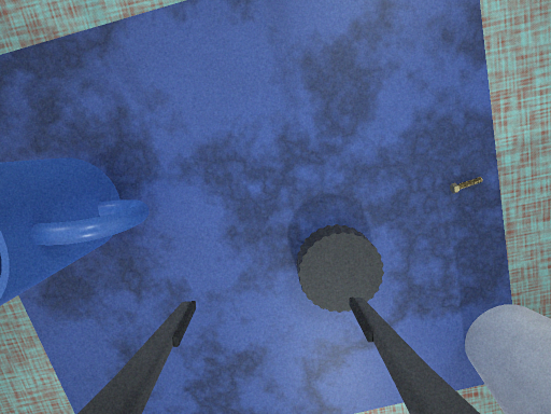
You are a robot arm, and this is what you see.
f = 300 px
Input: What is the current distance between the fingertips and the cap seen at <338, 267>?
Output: 72 mm
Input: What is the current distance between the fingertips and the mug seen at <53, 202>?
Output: 119 mm
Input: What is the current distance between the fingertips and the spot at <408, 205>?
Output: 126 mm
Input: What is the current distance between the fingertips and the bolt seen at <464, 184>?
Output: 155 mm
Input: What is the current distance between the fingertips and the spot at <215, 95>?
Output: 134 mm
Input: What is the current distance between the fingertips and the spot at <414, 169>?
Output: 136 mm
